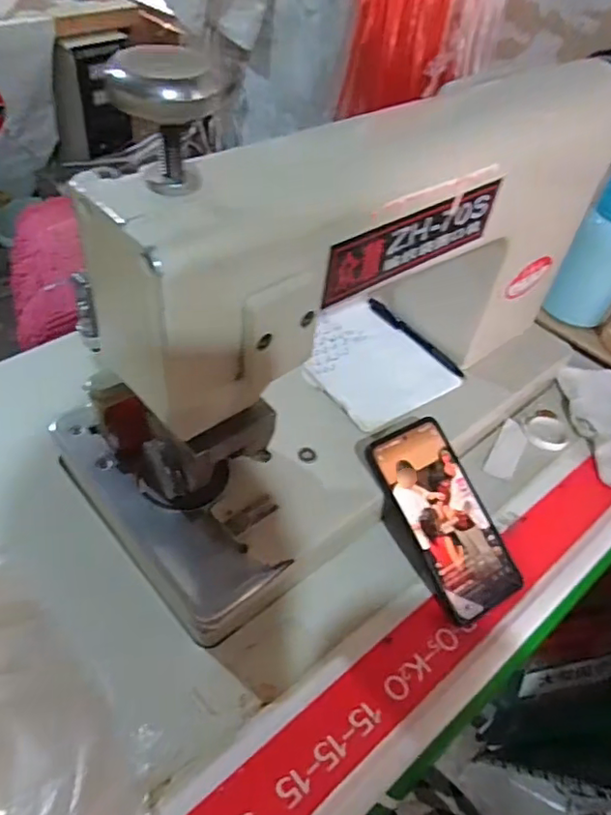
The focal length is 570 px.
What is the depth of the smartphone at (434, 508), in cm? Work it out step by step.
Edge pixels: (388, 432), (488, 612)
Actual span parallel to the image plane ≈ 17.4 cm
Span in pixels = √((488 - 388)² + (612 - 432)²) = 206 px
Depth = focal length · actual span / span in pixels = 570 · 17.4 / 206 = 48.1 cm
